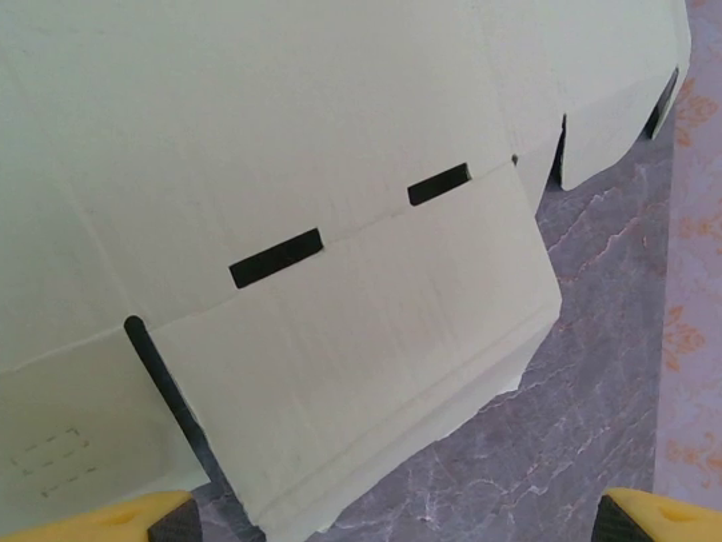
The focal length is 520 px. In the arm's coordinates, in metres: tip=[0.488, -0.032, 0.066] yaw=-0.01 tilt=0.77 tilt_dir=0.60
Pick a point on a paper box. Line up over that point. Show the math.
Paper box: pixel (295, 160)
Spot straight below the gripper: (337, 481)
Offset right in the image: about -0.010 m
Offset up in the image: about 0.065 m
Image right, in the arm's axes = (cos(yaw), sin(yaw)) = (cos(-0.01), sin(-0.01)) = (1.000, -0.010)
Image up, in the arm's axes = (-sin(yaw), cos(yaw)) = (0.010, 1.000)
Move = offset right * image right + offset up * image up = -0.010 * (1.000, -0.010) + 0.065 * (0.010, 1.000) = (-0.009, 0.065) m
Goal = tip + move = (0.488, -0.032) + (-0.009, 0.065) = (0.479, 0.033) m
Length of the move = sqrt((-0.009)^2 + 0.065^2) = 0.066 m
Lined up already (within 0.02 m)? 0.066 >= 0.02, so no
